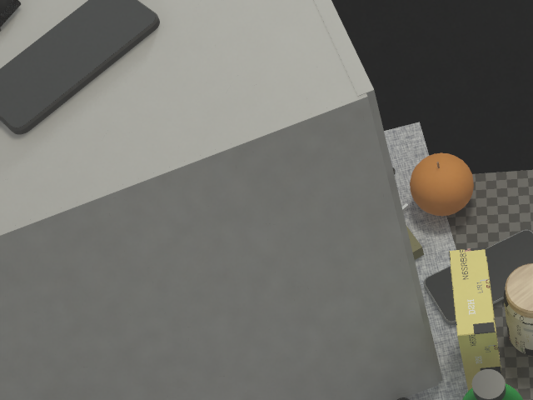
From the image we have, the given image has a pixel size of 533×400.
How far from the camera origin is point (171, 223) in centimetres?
85.4

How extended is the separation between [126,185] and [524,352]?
58.3 centimetres

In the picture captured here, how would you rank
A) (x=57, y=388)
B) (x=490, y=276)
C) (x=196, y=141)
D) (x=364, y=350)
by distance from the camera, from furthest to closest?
(x=490, y=276) → (x=364, y=350) → (x=57, y=388) → (x=196, y=141)

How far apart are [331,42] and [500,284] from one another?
1.696ft

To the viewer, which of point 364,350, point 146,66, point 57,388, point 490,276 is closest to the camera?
point 146,66

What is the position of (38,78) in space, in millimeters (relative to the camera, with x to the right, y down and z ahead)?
(-190, -101, 886)

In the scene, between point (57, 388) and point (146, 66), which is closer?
point (146, 66)

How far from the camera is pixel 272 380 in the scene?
43.07 inches

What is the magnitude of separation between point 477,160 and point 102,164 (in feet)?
3.605

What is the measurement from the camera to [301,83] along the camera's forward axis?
82.5cm

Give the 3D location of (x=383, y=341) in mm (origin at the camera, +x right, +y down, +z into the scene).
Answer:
(120, 145, 1094)

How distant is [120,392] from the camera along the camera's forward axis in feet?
3.380

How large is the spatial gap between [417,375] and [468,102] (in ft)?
2.097

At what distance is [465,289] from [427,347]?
9.1 centimetres

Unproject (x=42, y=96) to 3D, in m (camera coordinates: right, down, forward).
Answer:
(-0.183, -0.085, 0.873)

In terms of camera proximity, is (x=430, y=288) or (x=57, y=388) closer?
(x=57, y=388)

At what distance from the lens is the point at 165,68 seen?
869 mm

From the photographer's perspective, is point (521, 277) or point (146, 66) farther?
point (521, 277)

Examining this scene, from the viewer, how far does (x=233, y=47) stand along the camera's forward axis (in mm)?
864

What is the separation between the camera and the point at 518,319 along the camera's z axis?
1139 millimetres

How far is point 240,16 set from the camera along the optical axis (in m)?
0.883

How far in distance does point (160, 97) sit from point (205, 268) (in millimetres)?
157

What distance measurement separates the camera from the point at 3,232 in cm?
81.0
